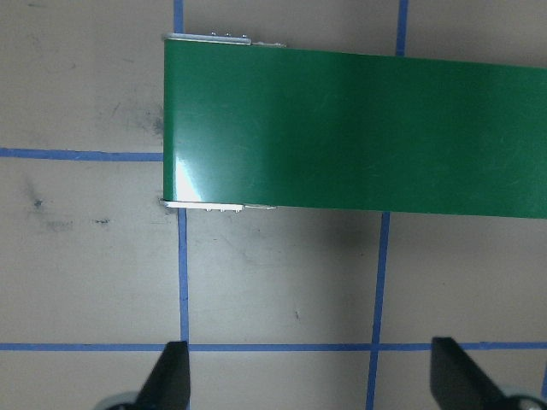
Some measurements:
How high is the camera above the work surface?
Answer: 45.7 cm.
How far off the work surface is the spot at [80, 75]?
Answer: 0.0 cm.
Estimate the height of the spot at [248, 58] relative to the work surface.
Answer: 7.0 cm.
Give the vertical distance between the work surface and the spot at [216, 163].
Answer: 7.1 cm.
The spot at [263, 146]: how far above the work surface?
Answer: 7.1 cm.
